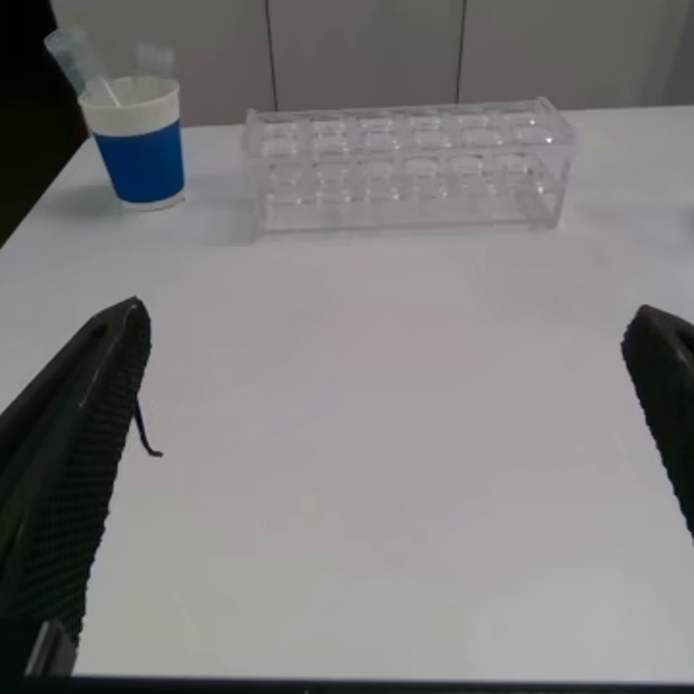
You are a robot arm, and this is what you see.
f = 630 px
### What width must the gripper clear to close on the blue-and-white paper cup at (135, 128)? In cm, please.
6.3 centimeters

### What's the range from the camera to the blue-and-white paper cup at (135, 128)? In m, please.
0.476 meters

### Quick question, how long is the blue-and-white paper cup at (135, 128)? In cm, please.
10.5 centimeters

